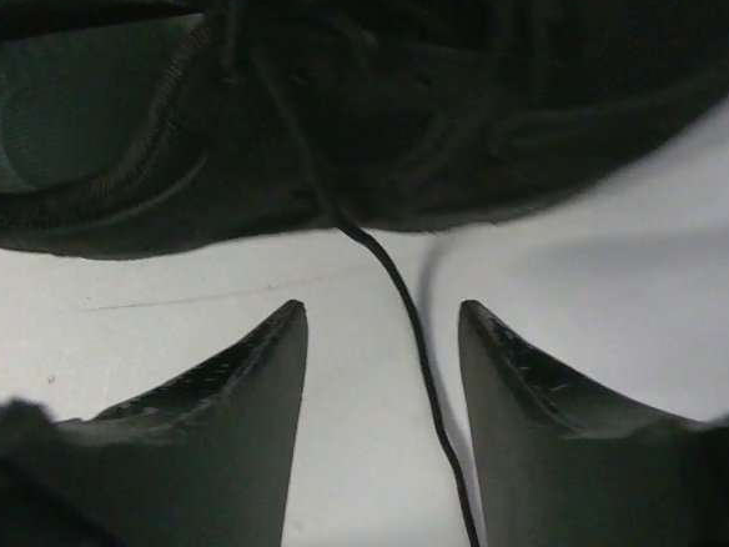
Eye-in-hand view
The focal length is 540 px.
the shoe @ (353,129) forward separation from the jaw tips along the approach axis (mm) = 22
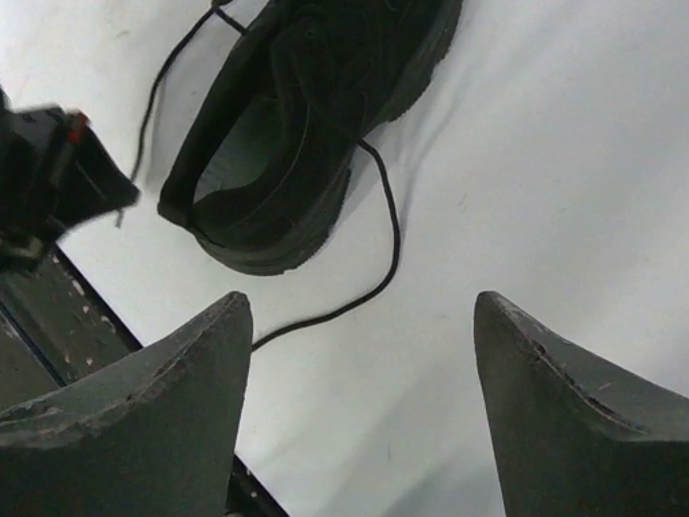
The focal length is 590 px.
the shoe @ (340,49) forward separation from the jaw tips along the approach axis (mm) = 212
